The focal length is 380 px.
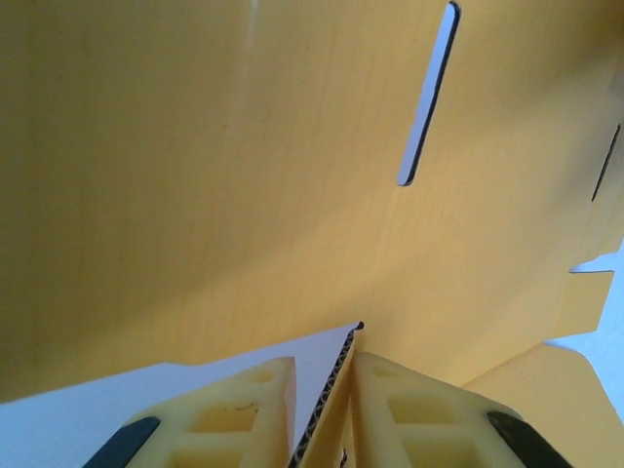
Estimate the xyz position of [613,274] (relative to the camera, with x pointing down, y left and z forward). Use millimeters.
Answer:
(24, -182, 226)

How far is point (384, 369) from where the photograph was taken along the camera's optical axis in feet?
0.262

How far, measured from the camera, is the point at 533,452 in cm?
5.3

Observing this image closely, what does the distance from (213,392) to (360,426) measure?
0.028m

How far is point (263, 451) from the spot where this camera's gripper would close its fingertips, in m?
0.039

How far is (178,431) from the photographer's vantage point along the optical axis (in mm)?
60

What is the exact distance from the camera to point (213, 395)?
0.071 meters

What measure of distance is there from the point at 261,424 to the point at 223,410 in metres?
0.013

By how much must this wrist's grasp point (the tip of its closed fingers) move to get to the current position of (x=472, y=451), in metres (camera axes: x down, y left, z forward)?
(-0.003, -0.022, -0.038)

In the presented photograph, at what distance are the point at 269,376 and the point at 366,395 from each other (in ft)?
0.069

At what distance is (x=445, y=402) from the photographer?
0.067m

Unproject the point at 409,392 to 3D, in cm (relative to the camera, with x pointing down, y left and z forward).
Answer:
(2.9, -1.9, 7.0)

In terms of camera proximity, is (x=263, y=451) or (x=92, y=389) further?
(x=92, y=389)

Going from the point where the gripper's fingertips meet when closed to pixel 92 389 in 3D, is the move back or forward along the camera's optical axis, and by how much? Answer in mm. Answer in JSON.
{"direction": "forward", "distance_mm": 63}

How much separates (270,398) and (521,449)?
0.040 metres

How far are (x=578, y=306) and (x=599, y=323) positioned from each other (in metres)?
0.016

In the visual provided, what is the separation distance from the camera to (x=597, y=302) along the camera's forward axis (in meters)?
0.222

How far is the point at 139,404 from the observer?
6.14 inches

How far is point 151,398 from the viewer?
0.513 ft

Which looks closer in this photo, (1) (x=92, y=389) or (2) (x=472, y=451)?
(2) (x=472, y=451)

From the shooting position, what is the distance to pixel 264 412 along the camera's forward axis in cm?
6.5

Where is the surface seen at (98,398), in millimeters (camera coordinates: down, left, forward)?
(67, 86, 155)

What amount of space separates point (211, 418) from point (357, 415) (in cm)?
2.7
